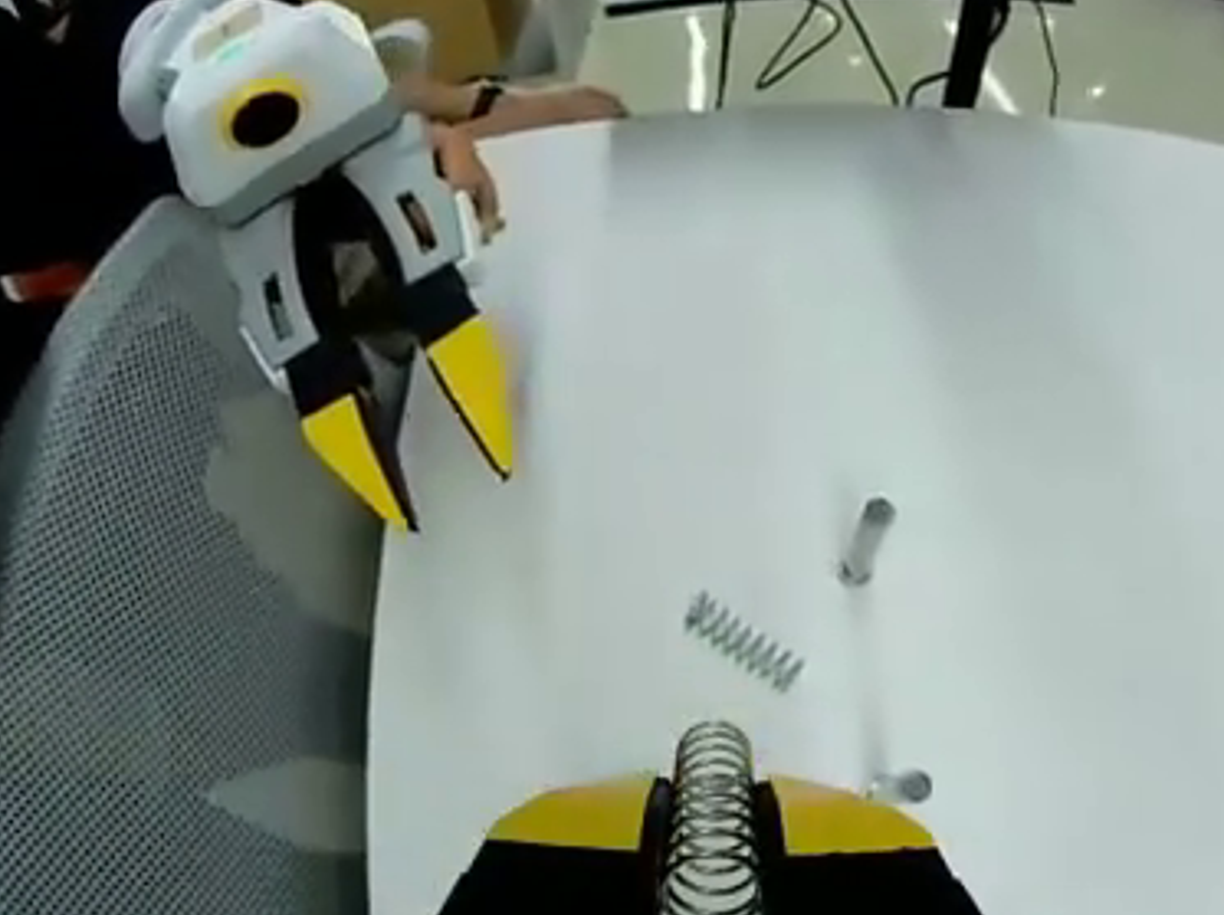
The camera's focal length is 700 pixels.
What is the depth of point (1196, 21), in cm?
244.2
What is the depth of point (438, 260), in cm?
20.8
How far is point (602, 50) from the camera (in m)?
2.11
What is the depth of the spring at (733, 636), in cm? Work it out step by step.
Physical span ≈ 5.3 cm
Opposite edges: (691, 607), (796, 681)
Span in the image = √((796 − 691)² + (681 − 607)²) = 128 px
Depth = focal length × physical span / span in the image = 700 × 5.3 / 128 = 29.0 cm
